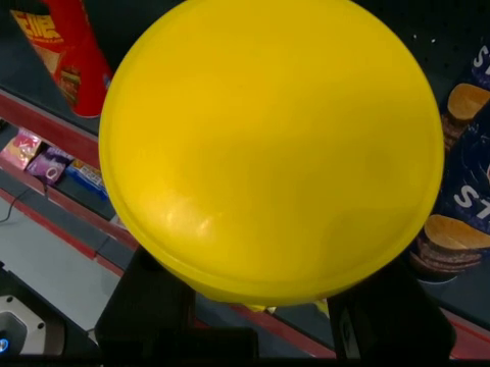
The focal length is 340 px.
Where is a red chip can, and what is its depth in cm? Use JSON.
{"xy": [59, 34], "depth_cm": 31.6}
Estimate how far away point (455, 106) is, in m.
0.289
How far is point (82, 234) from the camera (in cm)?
123.4
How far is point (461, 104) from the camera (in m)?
0.284
